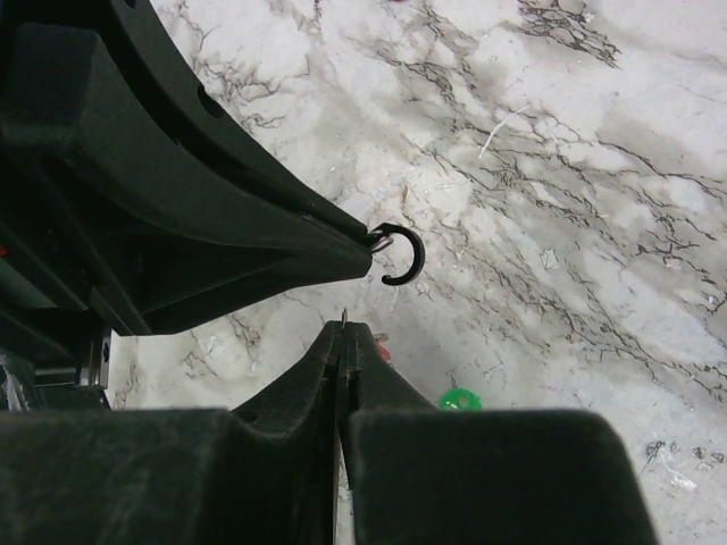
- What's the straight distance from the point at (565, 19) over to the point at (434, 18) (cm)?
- 8.0 cm
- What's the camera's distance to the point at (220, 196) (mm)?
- 106 mm
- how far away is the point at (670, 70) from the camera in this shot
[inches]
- 9.3 in
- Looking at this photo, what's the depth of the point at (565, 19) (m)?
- 0.262 m
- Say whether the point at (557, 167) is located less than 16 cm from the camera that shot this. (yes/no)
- No
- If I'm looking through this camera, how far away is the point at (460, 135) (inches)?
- 10.5 in
